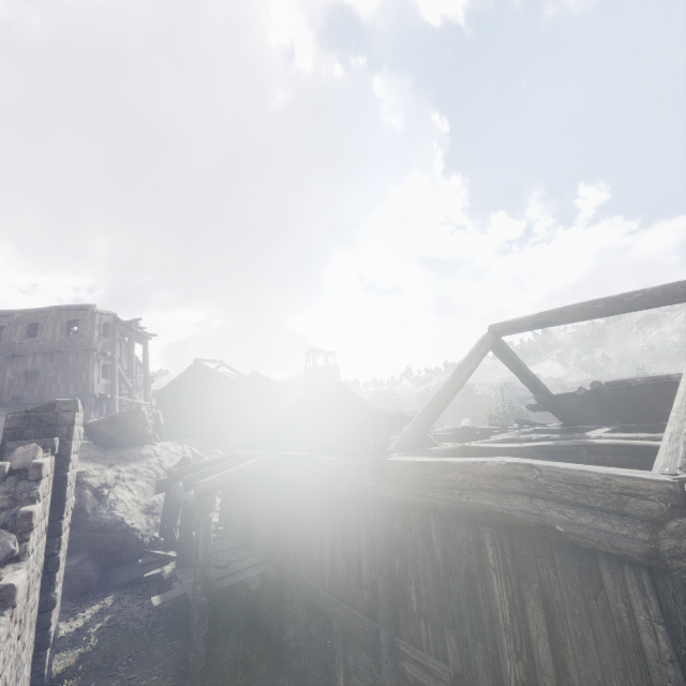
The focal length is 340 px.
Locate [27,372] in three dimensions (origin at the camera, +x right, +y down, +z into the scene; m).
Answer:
(-19.01, 1.78, 20.66)

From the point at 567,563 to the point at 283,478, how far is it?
7.37m

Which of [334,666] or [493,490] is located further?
[334,666]

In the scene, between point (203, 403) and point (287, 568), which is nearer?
point (287, 568)

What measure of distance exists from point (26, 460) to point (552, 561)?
949cm

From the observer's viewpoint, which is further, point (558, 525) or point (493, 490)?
point (493, 490)

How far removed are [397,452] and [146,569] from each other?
1285 centimetres

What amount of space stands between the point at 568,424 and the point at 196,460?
64.6ft

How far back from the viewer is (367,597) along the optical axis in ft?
21.8

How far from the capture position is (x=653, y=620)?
3.27 m

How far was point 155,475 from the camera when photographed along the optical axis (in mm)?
17031

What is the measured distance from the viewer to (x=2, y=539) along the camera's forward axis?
572cm

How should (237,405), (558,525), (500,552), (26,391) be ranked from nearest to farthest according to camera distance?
1. (558,525)
2. (500,552)
3. (26,391)
4. (237,405)

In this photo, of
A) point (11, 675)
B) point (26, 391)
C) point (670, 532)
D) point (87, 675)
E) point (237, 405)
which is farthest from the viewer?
point (237, 405)

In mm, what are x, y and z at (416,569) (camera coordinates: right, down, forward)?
(1222, 3775, 5711)

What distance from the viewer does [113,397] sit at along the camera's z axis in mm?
22516

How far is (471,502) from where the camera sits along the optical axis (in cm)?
494

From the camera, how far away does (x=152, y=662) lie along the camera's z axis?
8.80m

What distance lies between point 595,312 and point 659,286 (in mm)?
1191

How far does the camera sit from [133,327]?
25.9m

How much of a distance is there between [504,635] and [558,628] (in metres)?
0.70

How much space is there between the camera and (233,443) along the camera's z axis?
104 ft

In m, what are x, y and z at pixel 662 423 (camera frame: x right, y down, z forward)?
(7.62, 1.93, 8.17)
